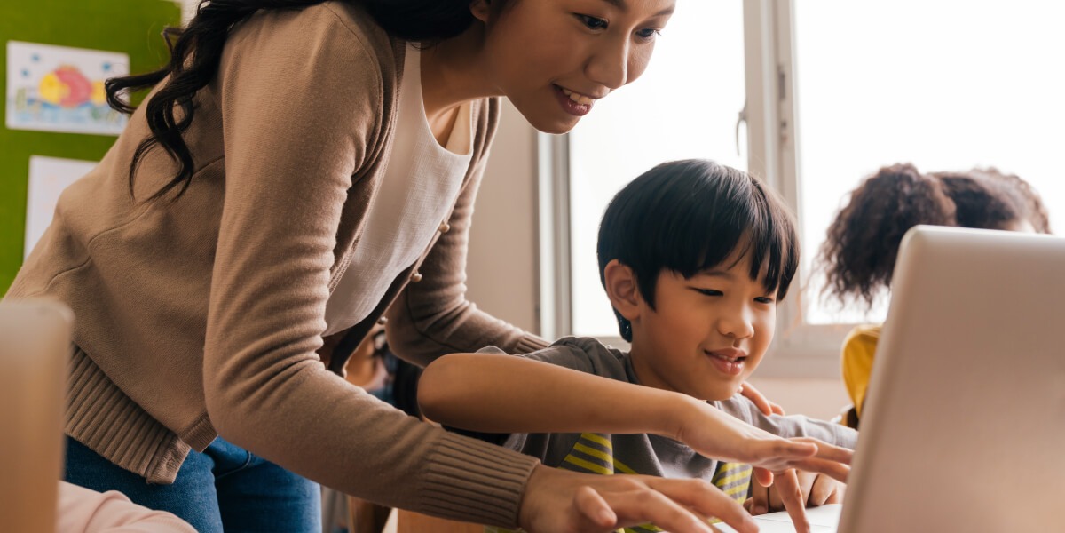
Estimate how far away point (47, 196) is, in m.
2.861
